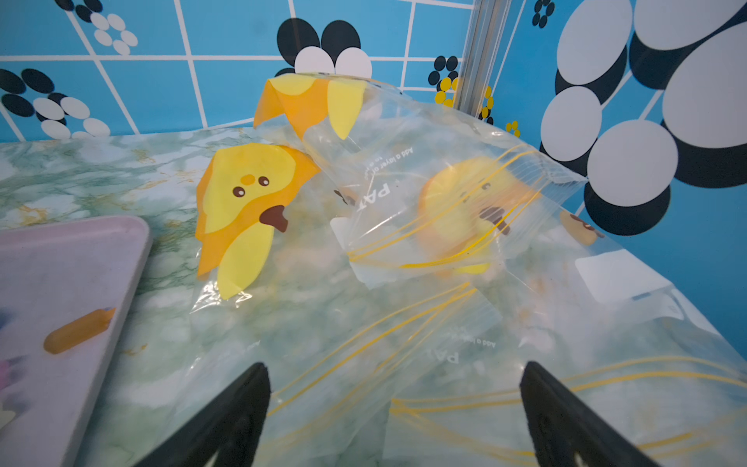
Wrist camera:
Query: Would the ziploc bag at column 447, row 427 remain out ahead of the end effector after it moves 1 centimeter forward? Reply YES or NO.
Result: YES.
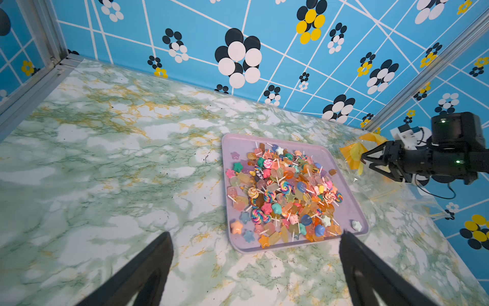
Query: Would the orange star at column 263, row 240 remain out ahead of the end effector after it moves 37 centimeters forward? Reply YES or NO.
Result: NO.
